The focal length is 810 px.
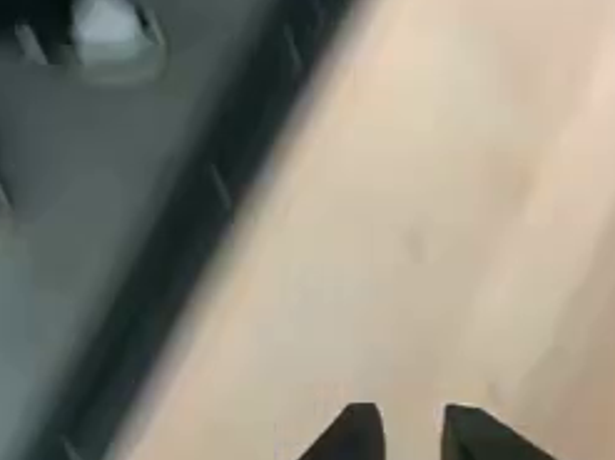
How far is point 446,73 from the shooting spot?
0.635 feet

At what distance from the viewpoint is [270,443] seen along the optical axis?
0.179 metres

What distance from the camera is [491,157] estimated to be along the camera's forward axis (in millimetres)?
188

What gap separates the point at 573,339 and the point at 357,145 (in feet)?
0.218

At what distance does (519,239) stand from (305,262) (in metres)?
0.049

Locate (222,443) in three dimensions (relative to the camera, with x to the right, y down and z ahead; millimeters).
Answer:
(-19, 48, 180)

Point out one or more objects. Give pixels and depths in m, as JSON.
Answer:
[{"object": "black rail", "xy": [180, 264], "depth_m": 0.190}]

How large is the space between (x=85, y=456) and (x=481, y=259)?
0.328ft

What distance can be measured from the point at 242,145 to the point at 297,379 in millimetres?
56

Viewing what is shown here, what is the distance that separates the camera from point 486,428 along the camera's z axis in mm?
95

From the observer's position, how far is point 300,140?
194 millimetres

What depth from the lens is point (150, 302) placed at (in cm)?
18.9

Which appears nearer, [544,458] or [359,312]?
[544,458]

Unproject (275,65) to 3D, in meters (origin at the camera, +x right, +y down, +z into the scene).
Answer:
(-0.007, -0.039, 0.200)

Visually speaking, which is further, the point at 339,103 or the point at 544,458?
the point at 339,103

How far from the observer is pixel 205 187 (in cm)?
19.5

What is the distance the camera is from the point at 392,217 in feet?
0.615
